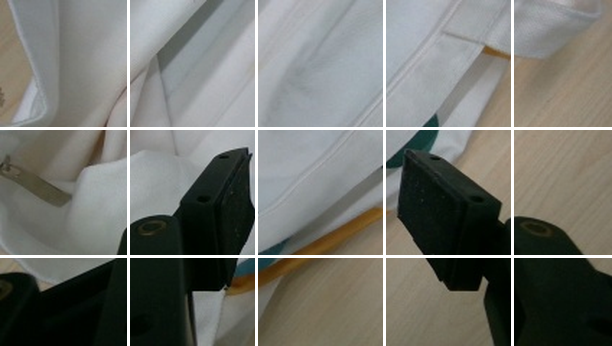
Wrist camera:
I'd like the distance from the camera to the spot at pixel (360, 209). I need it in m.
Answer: 0.155 m
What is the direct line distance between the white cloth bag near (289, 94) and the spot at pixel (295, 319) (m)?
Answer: 0.129 m
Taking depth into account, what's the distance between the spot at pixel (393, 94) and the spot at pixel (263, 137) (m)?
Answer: 0.077 m
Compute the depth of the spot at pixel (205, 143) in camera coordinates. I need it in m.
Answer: 0.194 m
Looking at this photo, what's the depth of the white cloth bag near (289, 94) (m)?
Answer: 0.177 m
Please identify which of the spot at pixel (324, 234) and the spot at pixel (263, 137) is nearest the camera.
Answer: The spot at pixel (324, 234)
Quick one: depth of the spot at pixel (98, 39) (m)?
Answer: 0.165 m
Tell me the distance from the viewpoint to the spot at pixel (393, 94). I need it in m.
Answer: 0.166 m
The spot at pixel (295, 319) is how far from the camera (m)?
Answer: 0.181 m
